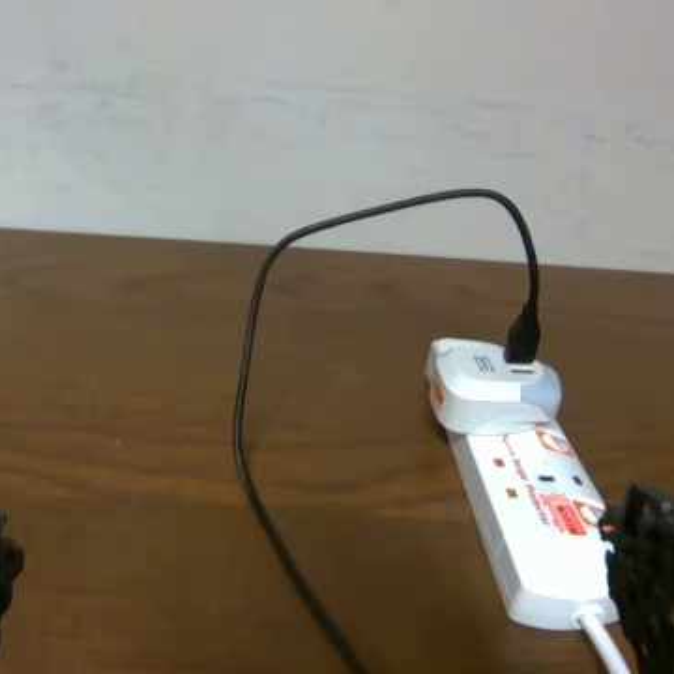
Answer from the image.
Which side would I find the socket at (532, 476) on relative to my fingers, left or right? right
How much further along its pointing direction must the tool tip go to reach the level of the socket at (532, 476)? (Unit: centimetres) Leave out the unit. 18.3
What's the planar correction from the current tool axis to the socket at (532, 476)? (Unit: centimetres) 12.4 to the right and 12.5 down
